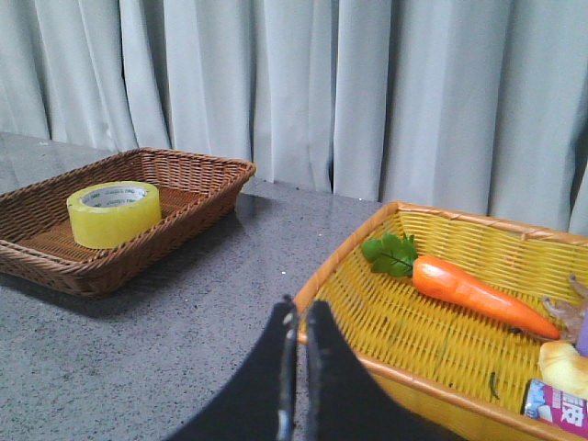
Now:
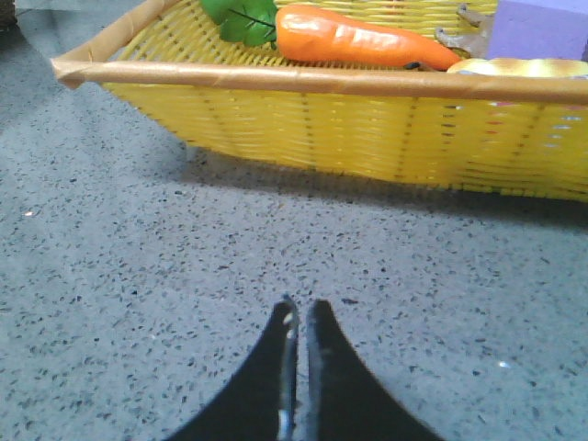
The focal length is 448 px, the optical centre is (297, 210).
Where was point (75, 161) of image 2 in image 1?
hidden
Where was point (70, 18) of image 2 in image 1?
[267, 209]
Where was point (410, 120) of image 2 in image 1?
[485, 423]
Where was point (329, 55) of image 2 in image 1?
[450, 300]
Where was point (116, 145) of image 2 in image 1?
hidden
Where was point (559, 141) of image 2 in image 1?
out of view
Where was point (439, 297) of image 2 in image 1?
out of view
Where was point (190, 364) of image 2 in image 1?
out of view
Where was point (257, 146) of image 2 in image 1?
hidden
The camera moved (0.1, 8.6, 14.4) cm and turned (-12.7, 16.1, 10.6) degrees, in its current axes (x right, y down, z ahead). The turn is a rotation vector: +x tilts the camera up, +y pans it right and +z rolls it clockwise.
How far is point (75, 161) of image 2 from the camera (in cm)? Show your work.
In image 1: hidden, so can't triangulate
Estimated depth: about 26.1 cm
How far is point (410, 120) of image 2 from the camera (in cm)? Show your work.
In image 1: (485, 423)
Lens distortion: small
With the camera's turn undone = (485, 423) rotated by (12.7, -16.1, -10.6) degrees = (364, 279)
Shift in y = 279 - 120 = 159 px
Pixels from centre = 279 - 210 = 69 px
Depth = (focal length * move down - pixels from centre * move ahead) / shift = (448 * 8.6 - 69 * 14.4) / 159 = (3852.8 - 993.6) / 159 = 2859.2 / 159 = 18.0 cm
